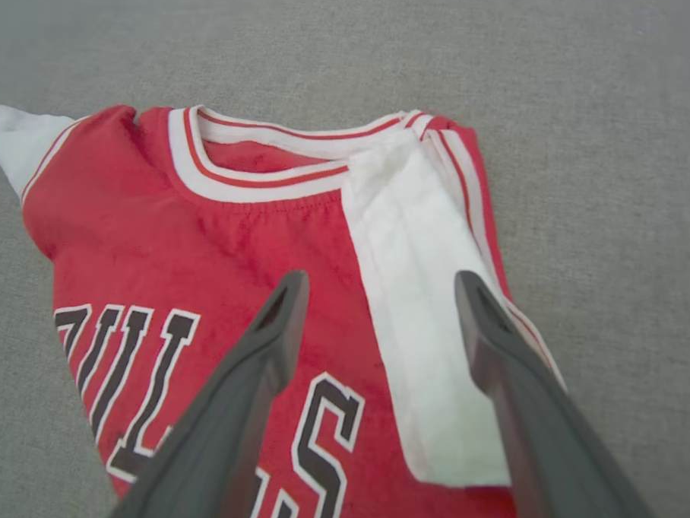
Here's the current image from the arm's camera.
Question: depth from camera for the spot at pixel (144,82)
Answer: Seen from the camera, the spot at pixel (144,82) lies at a depth of 271 mm.

Question: Which is the more faraway one, the spot at pixel (400,39) or the spot at pixel (11,13)?
Answer: Between the spot at pixel (400,39) and the spot at pixel (11,13), the object deeper in the scene is the spot at pixel (11,13).

Question: Say the depth of the spot at pixel (560,109).
Answer: The photo places the spot at pixel (560,109) at a depth of 201 mm.

